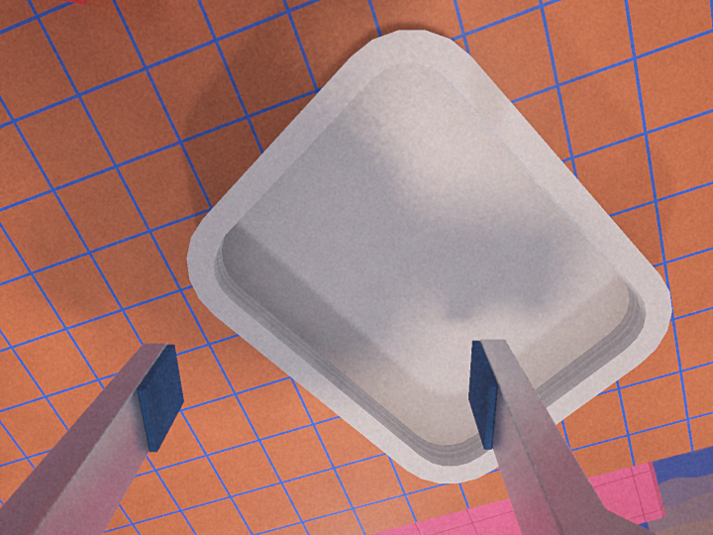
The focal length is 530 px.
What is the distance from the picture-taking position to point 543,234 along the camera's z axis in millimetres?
140

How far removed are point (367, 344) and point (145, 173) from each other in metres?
0.076

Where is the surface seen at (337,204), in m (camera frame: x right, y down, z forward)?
(-0.005, -0.016, 0.137)

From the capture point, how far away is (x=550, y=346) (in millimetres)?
153

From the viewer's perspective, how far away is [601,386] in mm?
147

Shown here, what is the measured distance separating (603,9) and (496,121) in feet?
0.122

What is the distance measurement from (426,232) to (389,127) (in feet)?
0.095

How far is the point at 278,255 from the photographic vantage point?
14.3 centimetres

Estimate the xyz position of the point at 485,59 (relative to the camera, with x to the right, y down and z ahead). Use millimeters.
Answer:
(31, -50, 127)

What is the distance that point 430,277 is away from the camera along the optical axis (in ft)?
0.475

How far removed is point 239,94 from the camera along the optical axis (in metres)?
0.130

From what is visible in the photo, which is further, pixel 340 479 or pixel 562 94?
pixel 340 479

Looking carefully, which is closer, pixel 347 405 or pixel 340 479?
pixel 347 405

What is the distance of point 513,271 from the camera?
144 millimetres

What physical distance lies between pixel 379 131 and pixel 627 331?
0.088m

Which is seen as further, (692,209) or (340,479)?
(340,479)

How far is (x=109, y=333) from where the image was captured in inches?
6.11
